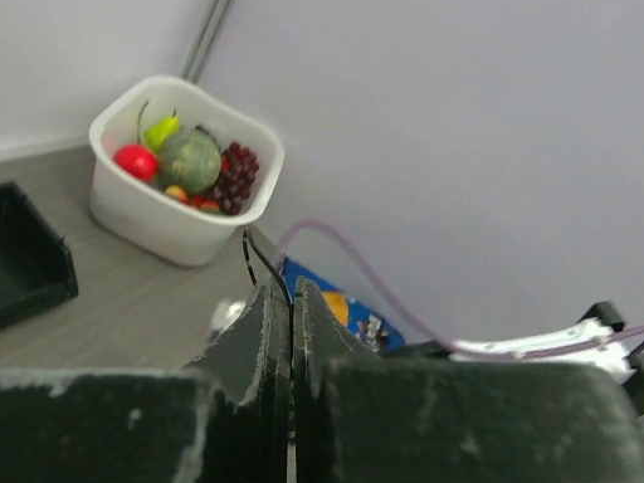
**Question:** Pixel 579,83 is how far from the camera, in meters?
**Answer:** 0.681 m.

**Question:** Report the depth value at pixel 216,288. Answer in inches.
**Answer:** 32.5 in.

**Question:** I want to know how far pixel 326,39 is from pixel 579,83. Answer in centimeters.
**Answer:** 40.6 cm.

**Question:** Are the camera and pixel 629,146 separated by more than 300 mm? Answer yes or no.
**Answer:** Yes.

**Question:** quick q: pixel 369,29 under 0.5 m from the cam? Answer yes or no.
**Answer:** No.

